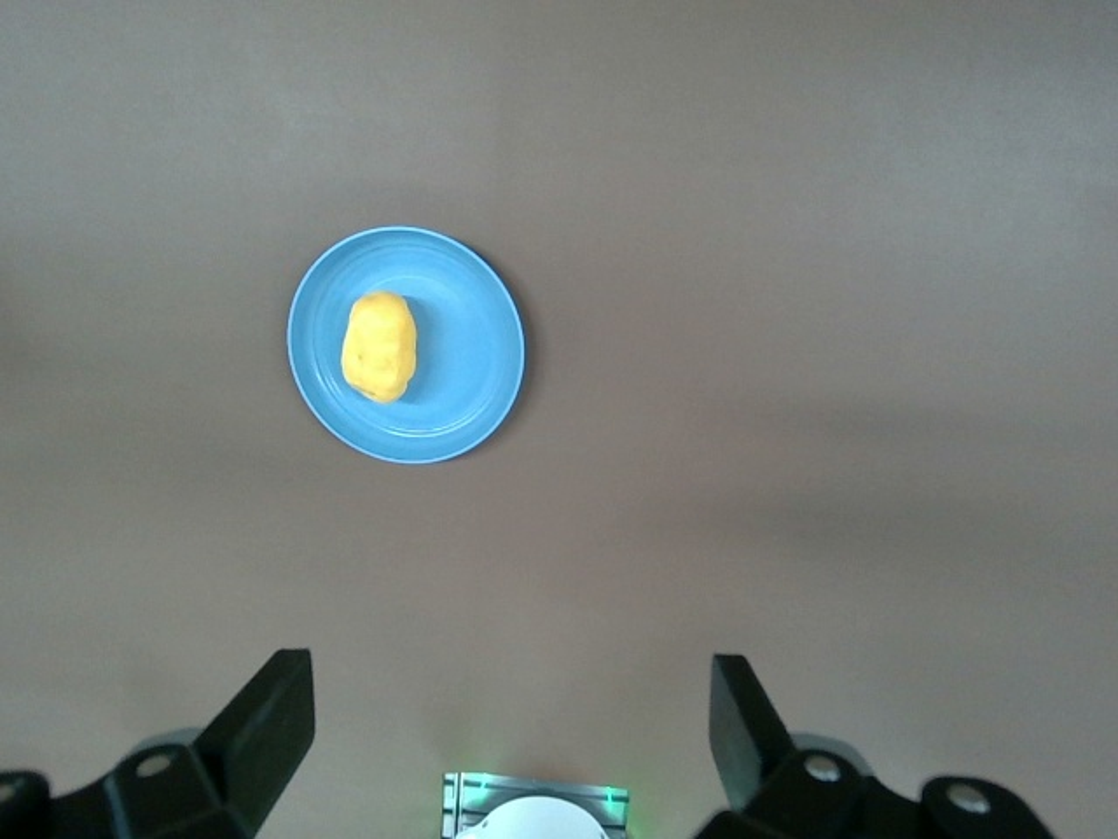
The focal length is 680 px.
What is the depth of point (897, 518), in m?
0.60
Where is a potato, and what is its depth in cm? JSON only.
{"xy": [381, 346], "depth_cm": 53.1}
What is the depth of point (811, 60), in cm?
50.8
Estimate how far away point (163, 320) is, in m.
0.59
